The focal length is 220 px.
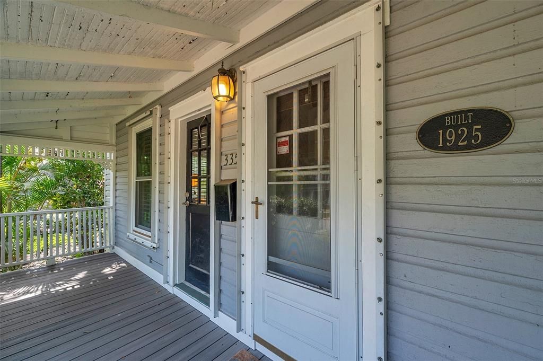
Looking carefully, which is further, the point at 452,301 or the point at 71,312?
the point at 71,312

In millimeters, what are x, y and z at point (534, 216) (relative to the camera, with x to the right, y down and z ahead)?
(1095, 150, 934)

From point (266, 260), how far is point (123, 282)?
8.87 ft

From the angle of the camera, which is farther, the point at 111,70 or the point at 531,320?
the point at 111,70

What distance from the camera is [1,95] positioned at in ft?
9.55

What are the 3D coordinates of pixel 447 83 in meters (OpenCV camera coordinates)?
(0.87, -0.48, 1.11)

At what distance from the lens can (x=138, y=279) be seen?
11.3ft

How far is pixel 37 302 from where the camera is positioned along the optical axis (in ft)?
9.04

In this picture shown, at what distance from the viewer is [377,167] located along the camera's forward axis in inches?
50.4

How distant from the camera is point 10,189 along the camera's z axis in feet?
16.0

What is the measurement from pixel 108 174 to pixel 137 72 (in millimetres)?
3376

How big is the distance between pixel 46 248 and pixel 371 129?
18.5 ft

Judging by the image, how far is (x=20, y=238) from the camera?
4.81 meters

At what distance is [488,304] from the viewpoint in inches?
39.9

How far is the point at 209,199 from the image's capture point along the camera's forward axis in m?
2.75

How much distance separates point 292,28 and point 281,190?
4.12 ft

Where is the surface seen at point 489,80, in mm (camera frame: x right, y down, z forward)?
(989, -452, 1018)

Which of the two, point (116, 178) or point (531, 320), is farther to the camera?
point (116, 178)

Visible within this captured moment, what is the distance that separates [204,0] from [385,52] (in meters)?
1.37

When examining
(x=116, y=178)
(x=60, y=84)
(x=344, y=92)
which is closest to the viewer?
(x=344, y=92)

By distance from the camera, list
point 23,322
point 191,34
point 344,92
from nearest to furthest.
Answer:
1. point 344,92
2. point 191,34
3. point 23,322

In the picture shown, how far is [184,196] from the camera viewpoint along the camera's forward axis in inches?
121

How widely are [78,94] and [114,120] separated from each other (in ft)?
4.85
